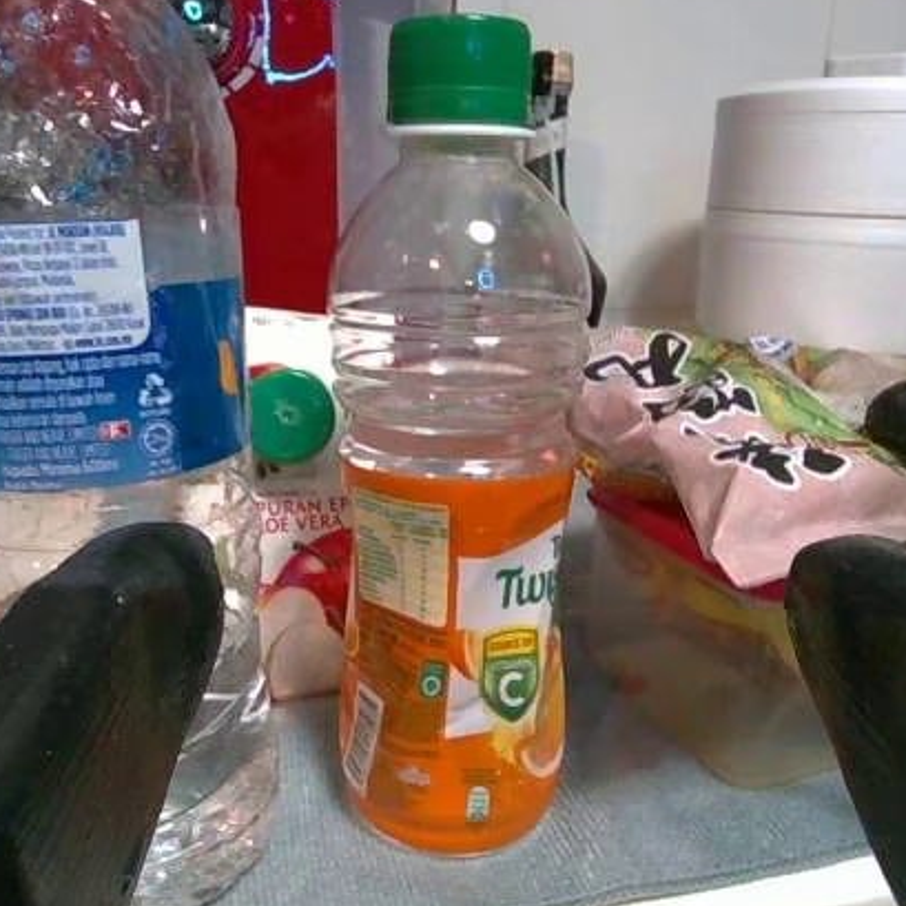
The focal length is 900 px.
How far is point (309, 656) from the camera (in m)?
0.268
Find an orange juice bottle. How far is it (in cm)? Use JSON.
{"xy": [461, 269], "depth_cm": 17.7}
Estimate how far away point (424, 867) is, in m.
0.213
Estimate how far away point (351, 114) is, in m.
0.465
